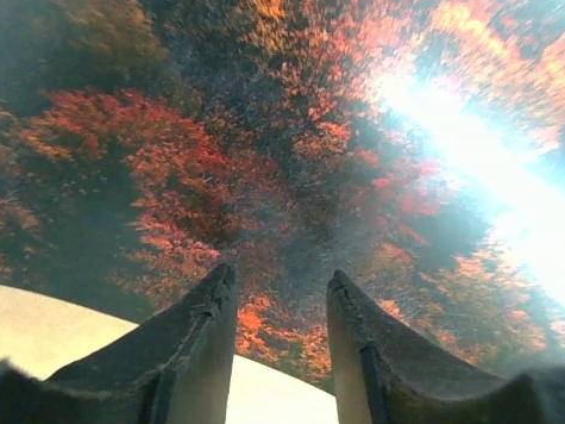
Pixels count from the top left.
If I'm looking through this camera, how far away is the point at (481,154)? 13 centimeters
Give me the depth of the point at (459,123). 13 centimeters
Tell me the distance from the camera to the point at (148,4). 11 centimeters
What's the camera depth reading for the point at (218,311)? 12 centimeters
